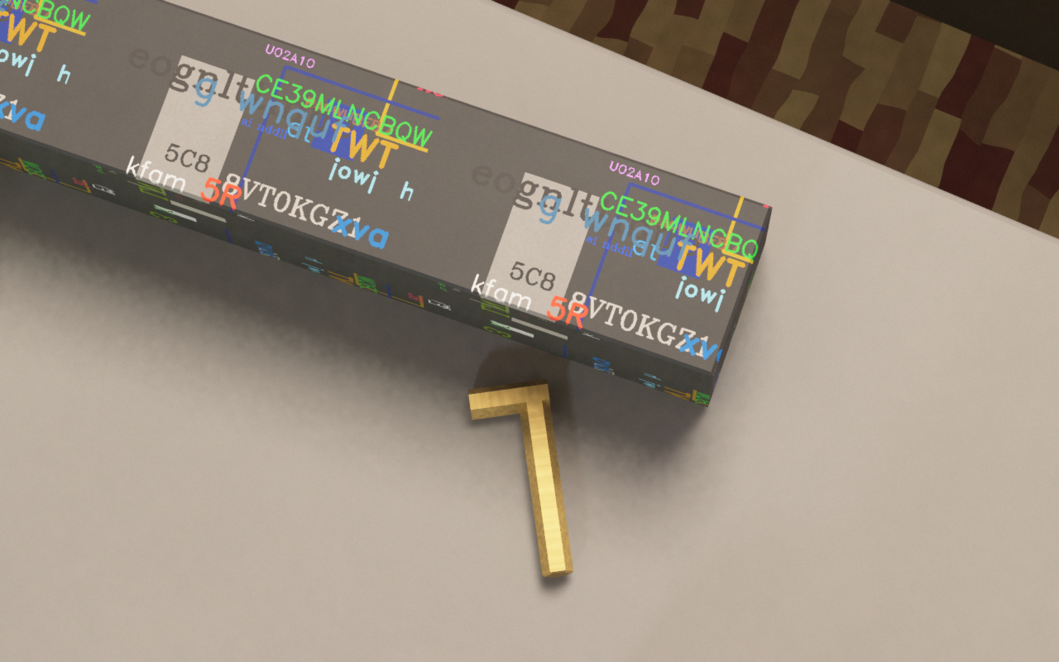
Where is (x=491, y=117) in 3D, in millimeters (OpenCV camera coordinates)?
(-9, -50, 1001)

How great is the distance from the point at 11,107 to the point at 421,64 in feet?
0.35

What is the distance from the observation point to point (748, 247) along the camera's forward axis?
3.262 ft

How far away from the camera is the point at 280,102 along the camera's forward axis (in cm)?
100.3

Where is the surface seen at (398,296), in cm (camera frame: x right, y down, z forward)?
(-3.2, -0.8, 102.7)

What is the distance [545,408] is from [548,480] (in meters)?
0.02

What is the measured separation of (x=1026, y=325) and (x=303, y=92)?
7.28 inches

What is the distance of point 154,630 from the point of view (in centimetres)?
101.8

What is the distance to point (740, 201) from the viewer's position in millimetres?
996

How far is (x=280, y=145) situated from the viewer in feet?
3.28

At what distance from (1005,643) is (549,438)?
12.0 cm

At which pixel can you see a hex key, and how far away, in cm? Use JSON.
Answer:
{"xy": [538, 463], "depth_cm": 101.8}

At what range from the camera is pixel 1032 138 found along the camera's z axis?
1.88 metres

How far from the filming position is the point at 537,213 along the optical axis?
3.269ft

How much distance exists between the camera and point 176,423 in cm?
102.8
